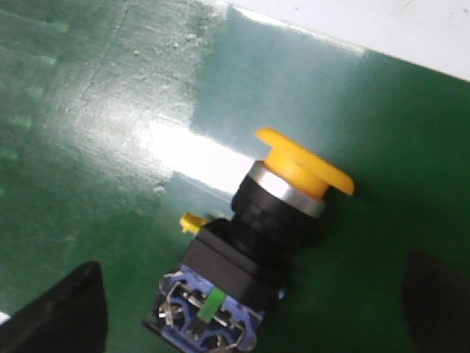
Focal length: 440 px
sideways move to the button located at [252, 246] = 0.2 centimetres to the left
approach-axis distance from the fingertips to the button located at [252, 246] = 2.9 centimetres
